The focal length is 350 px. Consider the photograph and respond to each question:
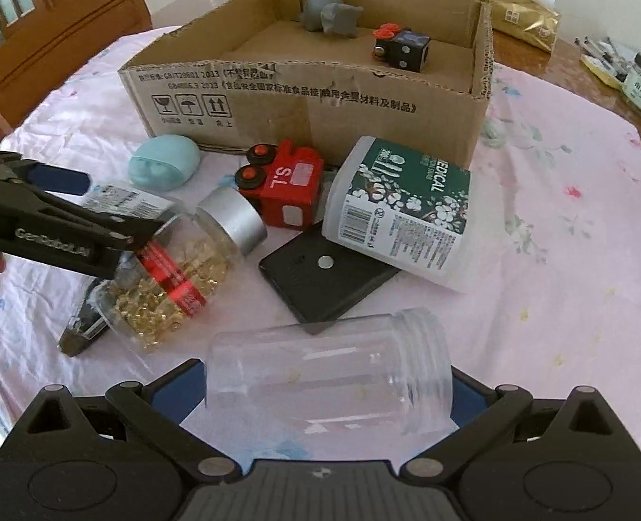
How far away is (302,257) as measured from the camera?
0.19 metres

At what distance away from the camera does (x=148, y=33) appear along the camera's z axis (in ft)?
1.39

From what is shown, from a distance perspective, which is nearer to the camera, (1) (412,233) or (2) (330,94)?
(1) (412,233)

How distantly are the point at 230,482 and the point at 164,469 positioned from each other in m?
0.01

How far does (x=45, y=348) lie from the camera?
0.581 ft

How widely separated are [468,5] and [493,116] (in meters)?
0.15

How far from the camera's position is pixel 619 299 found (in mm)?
171

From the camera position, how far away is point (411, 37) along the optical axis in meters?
0.26

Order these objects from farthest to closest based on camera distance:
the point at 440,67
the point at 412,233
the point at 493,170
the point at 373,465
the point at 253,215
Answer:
the point at 440,67
the point at 493,170
the point at 253,215
the point at 412,233
the point at 373,465

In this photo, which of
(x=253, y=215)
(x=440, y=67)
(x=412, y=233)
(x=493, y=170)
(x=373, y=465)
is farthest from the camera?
(x=440, y=67)

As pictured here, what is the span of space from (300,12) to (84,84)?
1.004 feet

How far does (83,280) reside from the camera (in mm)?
203

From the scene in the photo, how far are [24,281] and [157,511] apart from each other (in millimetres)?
269

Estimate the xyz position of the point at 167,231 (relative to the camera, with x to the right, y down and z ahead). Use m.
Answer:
(-0.075, -0.015, 0.161)

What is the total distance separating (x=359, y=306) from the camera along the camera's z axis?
18.3 centimetres

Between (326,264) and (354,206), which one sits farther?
(326,264)

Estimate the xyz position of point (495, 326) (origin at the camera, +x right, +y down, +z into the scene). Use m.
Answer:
(0.095, 0.034, 0.171)

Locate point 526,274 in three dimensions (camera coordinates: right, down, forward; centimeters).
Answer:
(12.3, 0.7, 18.5)

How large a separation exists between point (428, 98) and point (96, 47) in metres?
0.68

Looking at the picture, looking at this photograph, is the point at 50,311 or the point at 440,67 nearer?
the point at 50,311

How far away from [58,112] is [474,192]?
1.561ft

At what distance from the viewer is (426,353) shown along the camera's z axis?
110 millimetres

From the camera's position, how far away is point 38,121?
33.3 centimetres
